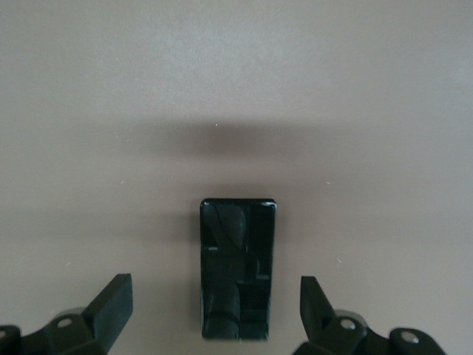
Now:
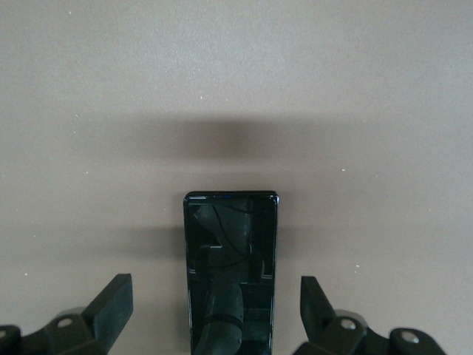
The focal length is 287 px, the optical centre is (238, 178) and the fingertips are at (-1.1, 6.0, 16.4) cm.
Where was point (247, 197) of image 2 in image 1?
[247, 203]
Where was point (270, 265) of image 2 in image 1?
[266, 266]
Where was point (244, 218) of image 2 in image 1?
[241, 218]
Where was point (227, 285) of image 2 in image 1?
[224, 284]
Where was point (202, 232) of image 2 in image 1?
[207, 231]
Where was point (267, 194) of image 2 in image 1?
[266, 201]
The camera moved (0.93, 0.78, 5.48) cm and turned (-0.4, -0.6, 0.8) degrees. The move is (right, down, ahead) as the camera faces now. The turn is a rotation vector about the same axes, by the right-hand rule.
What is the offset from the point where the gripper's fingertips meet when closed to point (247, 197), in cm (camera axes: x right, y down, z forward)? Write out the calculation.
In image 1: (247, 203)
Lens distortion: small
Corrected for the turn = (247, 203) rotated by (0.4, 0.6, -0.8) degrees = (250, 201)
Parallax in y = 201 - 197 = 4 px, too small to triangulate
Depth ≈ 21.1 cm
Right of the camera = (x - centre x) · depth / focal length = (247 - 238) · 21.1 / 287 = 0.7 cm
Down from the camera = (y - centre y) · depth / focal length = (197 - 178) · 21.1 / 287 = 1.4 cm
From the fingertips = (right, down, depth) - fingertips = (0.7, 1.4, 21.1) - (-1.1, 6.0, 16.4) = (1.8, -4.6, 4.7) cm
Is that point where the fingertips would close? no
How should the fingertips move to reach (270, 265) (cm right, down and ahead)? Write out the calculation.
In image 1: (266, 266)
Lens distortion: small
Corrected for the turn = (266, 266) rotated by (0.4, 0.6, -0.8) degrees = (270, 263)
Parallax in y = 263 - 265 = -2 px, too small to triangulate
Depth ≈ 22.5 cm
Right of the camera = (x - centre x) · depth / focal length = (270 - 238) · 22.5 / 287 = 2.5 cm
Down from the camera = (y - centre y) · depth / focal length = (265 - 178) · 22.5 / 287 = 6.8 cm
From the fingertips = (right, down, depth) - fingertips = (2.5, 6.8, 22.5) - (-1.1, 6.0, 16.4) = (3.6, 0.8, 6.1) cm
Is that point where the fingertips would close? no
